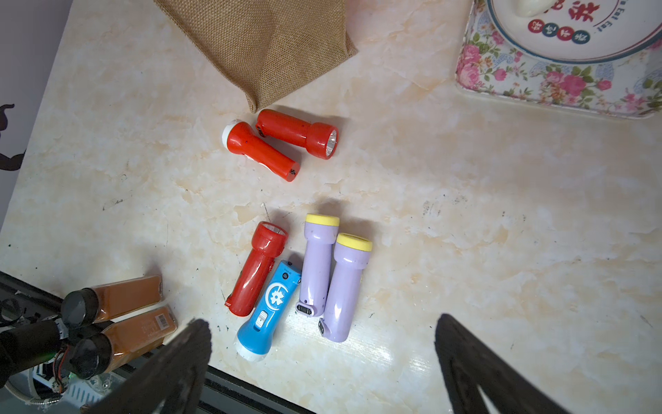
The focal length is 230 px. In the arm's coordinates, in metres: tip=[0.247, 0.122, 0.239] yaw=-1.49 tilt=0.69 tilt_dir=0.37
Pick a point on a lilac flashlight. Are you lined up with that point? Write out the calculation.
Lilac flashlight: pixel (352, 250)
Going straight down, the gripper lands at: (359, 275)
Gap right in the picture ≈ -0.007 m
Gap up in the picture ≈ 0.028 m
Picture right, in the arm's axes = (cos(yaw), sin(yaw)) = (cos(-1.49), sin(-1.49)) = (0.081, -0.997)
Picture up, in the arm's axes = (-sin(yaw), cos(yaw)) = (0.997, 0.081)
Move = gap right × picture right + gap up × picture up = -0.007 × (0.081, -0.997) + 0.028 × (0.997, 0.081) = (0.027, 0.009) m
Target = tip + move = (0.247, 0.122) + (0.027, 0.009) = (0.274, 0.131) m
Distance to move = √(0.027² + 0.009²) = 0.028 m
Lined up (within 0.02 m)? 0.028 ≥ 0.02, so no
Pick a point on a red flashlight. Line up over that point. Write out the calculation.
Red flashlight: pixel (270, 236)
Going straight down, the gripper lands at: (359, 275)
Gap right in the picture ≈ -0.116 m
Gap up in the picture ≈ 0.043 m
Picture right, in the arm's axes = (cos(yaw), sin(yaw)) = (cos(-1.49), sin(-1.49)) = (0.081, -0.997)
Picture up, in the arm's axes = (-sin(yaw), cos(yaw)) = (0.997, 0.081)
Move = gap right × picture right + gap up × picture up = -0.116 × (0.081, -0.997) + 0.043 × (0.997, 0.081) = (0.033, 0.119) m
Target = tip + move = (0.247, 0.122) + (0.033, 0.119) = (0.280, 0.241) m
Distance to move = √(0.033² + 0.119²) = 0.123 m
Already lined up (within 0.02 m)? 0.123 ≥ 0.02, so no
